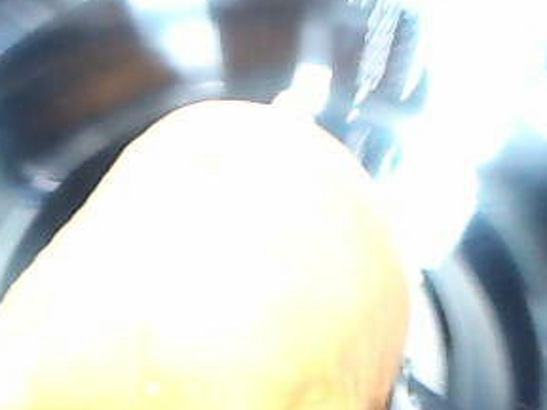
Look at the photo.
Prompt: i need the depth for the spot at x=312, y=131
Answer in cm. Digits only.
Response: 13.7

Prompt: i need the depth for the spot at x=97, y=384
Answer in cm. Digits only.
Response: 10.2

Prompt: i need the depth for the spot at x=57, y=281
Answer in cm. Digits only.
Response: 11.4

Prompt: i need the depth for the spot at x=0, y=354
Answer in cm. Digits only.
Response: 11.1

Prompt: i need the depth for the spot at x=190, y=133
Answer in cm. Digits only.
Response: 12.8

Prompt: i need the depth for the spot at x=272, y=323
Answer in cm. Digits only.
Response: 10.8

